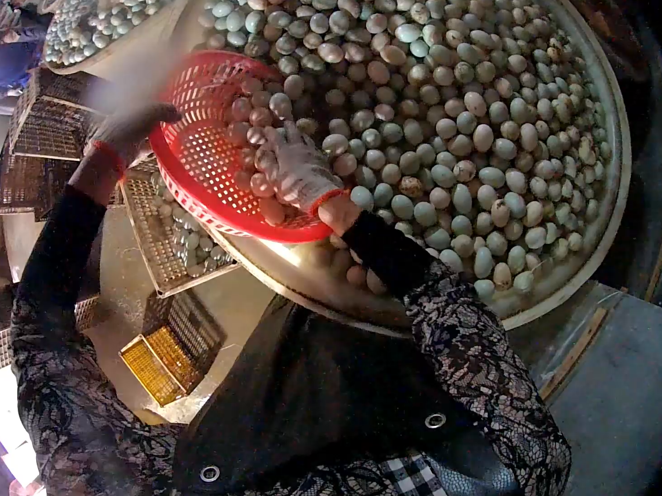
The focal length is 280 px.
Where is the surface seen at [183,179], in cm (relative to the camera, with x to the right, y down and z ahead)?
(-23.4, -11.3, 39.2)

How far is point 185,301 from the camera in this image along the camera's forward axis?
1355 mm

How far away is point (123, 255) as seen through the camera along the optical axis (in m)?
1.342

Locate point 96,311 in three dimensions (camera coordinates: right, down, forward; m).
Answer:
(-1.587, 0.441, 1.358)

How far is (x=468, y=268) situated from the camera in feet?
1.497

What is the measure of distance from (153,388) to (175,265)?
1.071m

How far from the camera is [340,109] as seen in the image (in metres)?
0.480

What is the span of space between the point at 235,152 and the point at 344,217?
0.884ft

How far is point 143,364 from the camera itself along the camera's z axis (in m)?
1.280

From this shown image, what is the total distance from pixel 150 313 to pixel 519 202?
1.749 meters

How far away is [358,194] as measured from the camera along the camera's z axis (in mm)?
468

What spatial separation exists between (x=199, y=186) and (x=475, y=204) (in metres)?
0.494

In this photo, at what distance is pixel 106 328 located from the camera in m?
1.395

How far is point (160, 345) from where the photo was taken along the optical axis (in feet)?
4.231

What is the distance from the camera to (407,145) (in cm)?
48.8

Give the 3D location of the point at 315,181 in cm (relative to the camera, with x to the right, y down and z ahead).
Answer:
(-2.0, -9.1, 37.2)
